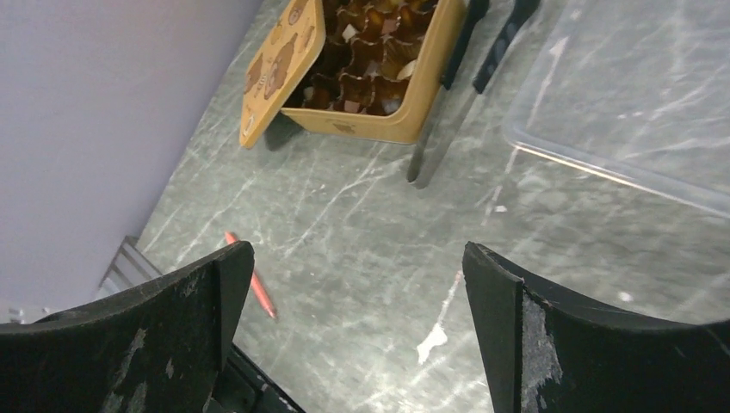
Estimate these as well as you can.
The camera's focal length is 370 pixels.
> Point (246, 110) is further than point (219, 358) by how much? I need it in m.
0.363 metres.
> Point (34, 38) is further than point (520, 81) by how much? I need it in m.
0.098 metres.
> Point (170, 239) is further than point (244, 231) by how much? I need it in m.
0.076 metres.
> depth from camera for point (86, 91)
I need it in m.
0.511 metres.
> Quick check: how far is point (219, 358) from point (86, 91)? I need it in m.
0.563 metres.
> Kindly provide the distance between point (520, 81) and point (34, 38). I need it in m.
0.573 metres.
